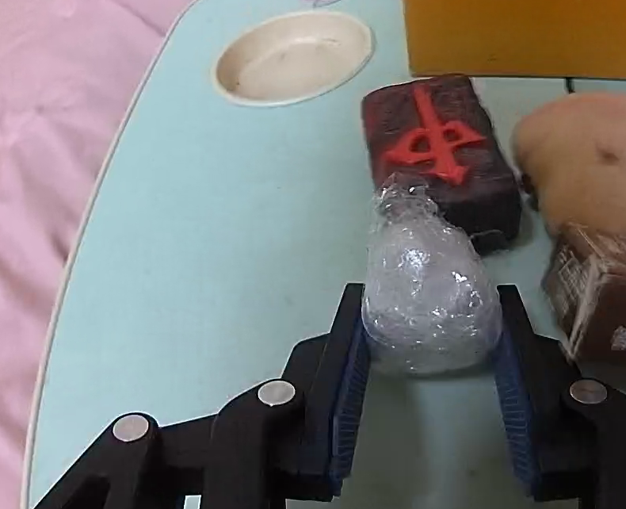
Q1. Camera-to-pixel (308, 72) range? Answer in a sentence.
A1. The z-distance from the camera to pixel (308, 72) is 22.4 cm.

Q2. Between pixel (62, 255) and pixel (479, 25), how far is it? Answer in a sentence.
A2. A straight line from pixel (479, 25) to pixel (62, 255) would be 24.6 cm long.

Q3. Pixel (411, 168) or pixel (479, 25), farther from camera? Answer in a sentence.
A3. Of pixel (411, 168) and pixel (479, 25), the more remote from the camera is pixel (479, 25).

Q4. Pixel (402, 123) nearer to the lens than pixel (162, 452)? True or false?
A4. False

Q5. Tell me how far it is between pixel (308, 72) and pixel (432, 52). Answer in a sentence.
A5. The straight-line distance between pixel (308, 72) and pixel (432, 52) is 7.1 cm.

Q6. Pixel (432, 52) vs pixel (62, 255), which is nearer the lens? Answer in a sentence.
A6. Between pixel (432, 52) and pixel (62, 255), the one more in the foreground is pixel (432, 52).

